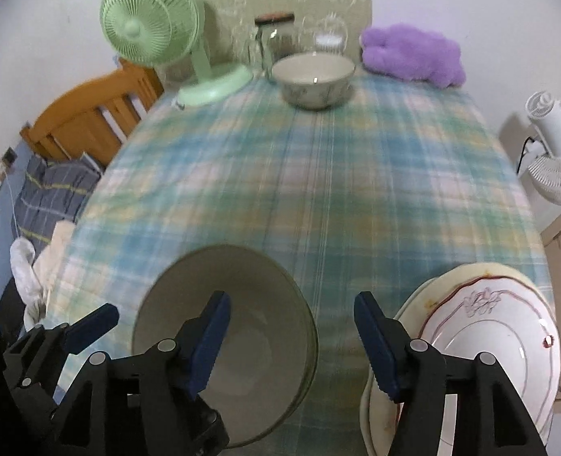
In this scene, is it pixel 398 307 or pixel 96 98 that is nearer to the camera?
pixel 398 307

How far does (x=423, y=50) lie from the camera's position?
1.065ft

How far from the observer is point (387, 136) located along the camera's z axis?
30.7 cm

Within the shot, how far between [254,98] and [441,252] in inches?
15.15

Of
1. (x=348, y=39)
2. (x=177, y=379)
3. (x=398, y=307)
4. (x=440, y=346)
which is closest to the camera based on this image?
(x=177, y=379)

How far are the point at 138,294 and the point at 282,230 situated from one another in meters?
0.18

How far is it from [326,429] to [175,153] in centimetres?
40.3

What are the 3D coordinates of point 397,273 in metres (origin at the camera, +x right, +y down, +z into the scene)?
(0.109, 0.042, 0.212)

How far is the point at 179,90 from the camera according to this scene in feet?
1.51

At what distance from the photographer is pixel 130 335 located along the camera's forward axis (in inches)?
8.53

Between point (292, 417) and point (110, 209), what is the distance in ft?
1.19

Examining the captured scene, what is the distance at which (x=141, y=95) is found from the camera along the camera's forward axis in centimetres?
55.4

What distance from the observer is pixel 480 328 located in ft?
0.48

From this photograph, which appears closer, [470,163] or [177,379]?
[177,379]

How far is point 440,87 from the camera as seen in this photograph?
36.8cm

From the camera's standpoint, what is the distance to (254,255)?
0.503ft

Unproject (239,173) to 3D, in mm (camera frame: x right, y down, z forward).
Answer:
(-52, -69, 308)

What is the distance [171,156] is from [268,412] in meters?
0.36

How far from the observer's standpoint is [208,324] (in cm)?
8.8

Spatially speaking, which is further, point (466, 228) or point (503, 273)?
point (466, 228)

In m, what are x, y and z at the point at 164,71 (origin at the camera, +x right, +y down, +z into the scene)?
(-0.321, -0.428, 0.531)

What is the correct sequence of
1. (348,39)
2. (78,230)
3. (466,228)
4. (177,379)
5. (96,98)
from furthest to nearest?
(96,98), (348,39), (78,230), (466,228), (177,379)

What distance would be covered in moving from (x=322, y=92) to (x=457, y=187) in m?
0.21
